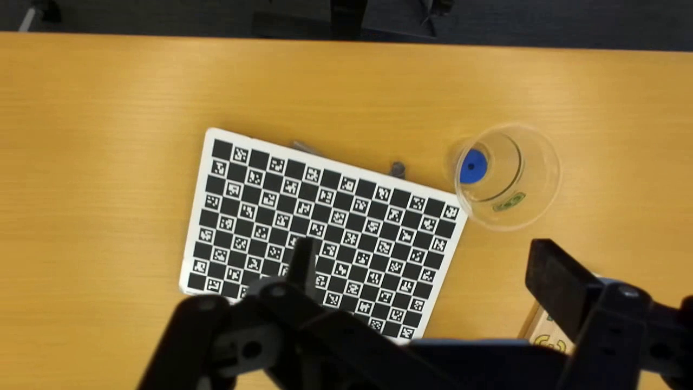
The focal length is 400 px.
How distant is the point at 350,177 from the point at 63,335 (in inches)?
15.96

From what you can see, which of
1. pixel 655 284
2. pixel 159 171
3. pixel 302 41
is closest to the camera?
pixel 302 41

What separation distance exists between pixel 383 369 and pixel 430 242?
393 mm

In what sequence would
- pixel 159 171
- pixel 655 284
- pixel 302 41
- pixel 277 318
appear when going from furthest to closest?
pixel 655 284 > pixel 159 171 > pixel 302 41 > pixel 277 318

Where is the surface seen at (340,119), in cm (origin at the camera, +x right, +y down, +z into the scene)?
(-0.8, -8.6, 43.5)

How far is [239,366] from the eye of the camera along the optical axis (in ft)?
0.369

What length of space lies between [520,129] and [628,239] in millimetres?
193

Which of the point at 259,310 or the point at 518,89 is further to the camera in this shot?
the point at 518,89

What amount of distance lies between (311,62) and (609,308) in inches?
14.89

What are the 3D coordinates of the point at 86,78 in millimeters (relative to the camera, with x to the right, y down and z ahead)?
(-278, -127, 424)

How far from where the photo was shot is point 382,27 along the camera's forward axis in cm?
124.3

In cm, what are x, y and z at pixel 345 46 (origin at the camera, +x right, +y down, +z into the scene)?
(-0.3, -15.9, 41.9)

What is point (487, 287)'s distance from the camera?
1.583 ft

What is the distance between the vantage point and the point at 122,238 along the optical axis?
0.464 metres

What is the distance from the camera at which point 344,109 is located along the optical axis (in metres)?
0.433

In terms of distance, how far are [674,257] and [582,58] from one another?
0.873ft

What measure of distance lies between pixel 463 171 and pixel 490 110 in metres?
0.071

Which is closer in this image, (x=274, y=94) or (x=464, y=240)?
(x=274, y=94)

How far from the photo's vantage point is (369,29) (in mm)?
1240

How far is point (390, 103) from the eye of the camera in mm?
431

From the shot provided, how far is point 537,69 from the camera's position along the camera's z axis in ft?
1.392

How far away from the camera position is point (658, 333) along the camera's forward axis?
11.1cm

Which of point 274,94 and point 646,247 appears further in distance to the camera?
point 646,247
